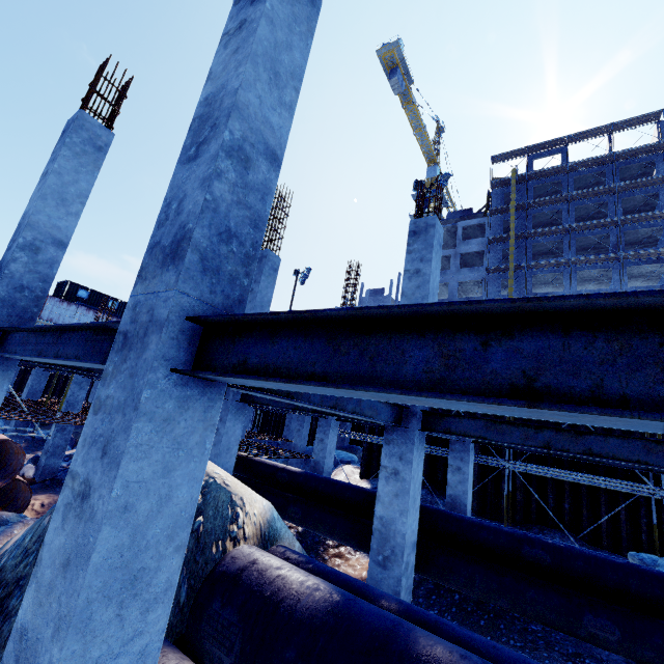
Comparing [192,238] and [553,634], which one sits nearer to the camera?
[192,238]

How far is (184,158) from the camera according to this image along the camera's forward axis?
2799 millimetres

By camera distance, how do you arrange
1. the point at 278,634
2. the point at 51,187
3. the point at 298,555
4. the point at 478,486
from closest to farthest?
1. the point at 278,634
2. the point at 298,555
3. the point at 51,187
4. the point at 478,486

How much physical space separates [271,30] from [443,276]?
42945 millimetres

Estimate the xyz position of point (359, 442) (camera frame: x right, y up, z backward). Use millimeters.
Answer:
(2083, -8372, -25156)

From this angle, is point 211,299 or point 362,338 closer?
point 362,338

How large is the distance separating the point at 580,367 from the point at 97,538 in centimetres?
244

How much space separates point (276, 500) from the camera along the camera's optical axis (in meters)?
9.46

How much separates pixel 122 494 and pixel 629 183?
4722cm

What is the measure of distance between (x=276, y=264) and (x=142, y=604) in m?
9.07

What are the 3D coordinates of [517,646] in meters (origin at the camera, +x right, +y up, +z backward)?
(3.36, -5.72, -6.03)

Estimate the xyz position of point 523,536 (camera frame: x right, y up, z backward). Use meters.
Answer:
(3.86, -4.13, -6.70)

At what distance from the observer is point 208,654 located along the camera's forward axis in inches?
108

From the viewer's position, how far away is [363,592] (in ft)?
11.7

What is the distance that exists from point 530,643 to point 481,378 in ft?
25.8

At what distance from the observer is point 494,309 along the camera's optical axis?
1.24 meters

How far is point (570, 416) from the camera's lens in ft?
3.53

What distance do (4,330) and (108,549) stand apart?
4.73m

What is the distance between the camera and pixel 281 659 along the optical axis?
7.95 ft

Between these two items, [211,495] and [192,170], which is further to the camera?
[211,495]

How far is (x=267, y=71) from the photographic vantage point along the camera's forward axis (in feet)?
9.59

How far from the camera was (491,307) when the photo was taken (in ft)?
4.04

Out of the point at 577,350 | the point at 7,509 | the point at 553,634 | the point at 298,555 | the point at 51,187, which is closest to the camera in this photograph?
the point at 577,350
